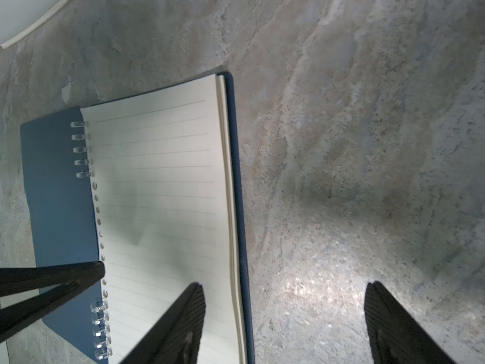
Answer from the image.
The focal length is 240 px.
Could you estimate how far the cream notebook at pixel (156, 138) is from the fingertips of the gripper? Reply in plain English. 13.7 centimeters from the fingertips.
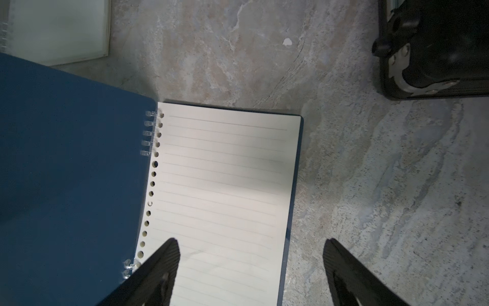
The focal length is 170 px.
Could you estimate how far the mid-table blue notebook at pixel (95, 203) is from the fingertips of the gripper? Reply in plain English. 12.9 centimeters from the fingertips.
